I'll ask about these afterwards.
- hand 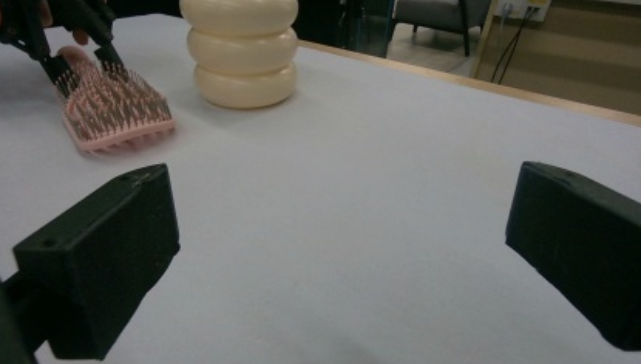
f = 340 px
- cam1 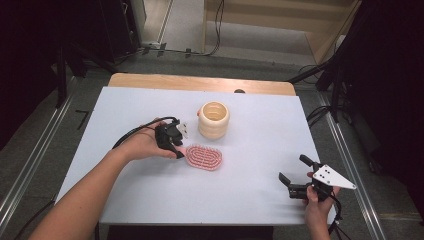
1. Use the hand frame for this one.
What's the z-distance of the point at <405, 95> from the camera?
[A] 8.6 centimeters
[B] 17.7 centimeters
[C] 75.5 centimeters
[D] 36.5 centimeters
D
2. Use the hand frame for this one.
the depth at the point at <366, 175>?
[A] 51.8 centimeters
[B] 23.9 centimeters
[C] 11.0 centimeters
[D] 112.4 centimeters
B
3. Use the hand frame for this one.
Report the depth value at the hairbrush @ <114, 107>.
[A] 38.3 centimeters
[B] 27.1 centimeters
B
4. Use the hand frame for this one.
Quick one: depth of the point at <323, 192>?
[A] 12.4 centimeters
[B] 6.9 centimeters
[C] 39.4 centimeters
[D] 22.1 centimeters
D
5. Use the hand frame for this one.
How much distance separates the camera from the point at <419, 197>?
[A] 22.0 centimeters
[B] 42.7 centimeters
A
